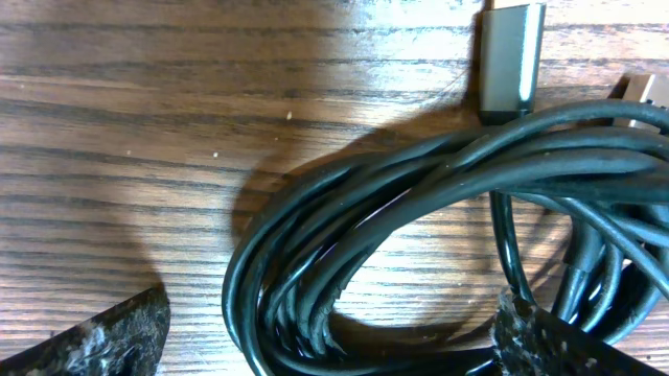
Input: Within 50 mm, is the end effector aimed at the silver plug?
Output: No.
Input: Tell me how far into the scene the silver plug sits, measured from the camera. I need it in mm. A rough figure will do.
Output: 70 mm.
